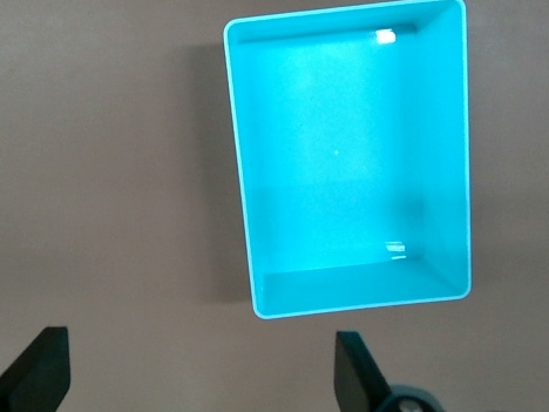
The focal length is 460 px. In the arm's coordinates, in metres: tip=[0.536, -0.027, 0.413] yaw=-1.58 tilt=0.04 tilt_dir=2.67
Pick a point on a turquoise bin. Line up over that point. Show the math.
Turquoise bin: at (348, 95)
Going straight down, the gripper lands at: (230, 171)
Error right in the image ~ 0.148 m
Error up in the image ~ 0.092 m
Image right, in the arm's axes = (cos(yaw), sin(yaw)) = (cos(-1.58), sin(-1.58)) = (-0.009, -1.000)
Image up, in the arm's axes = (-sin(yaw), cos(yaw)) = (1.000, -0.009)
Move = error right * image right + error up * image up = 0.148 * (-0.009, -1.000) + 0.092 * (1.000, -0.009) = (0.091, -0.149) m
New position = tip + move = (0.536, -0.027) + (0.091, -0.149) = (0.627, -0.176) m
Distance to move = sqrt(0.091**2 + (-0.149)**2) = 0.175 m
Lined up to begin with (within 0.02 m)? 0.175 >= 0.02, so no
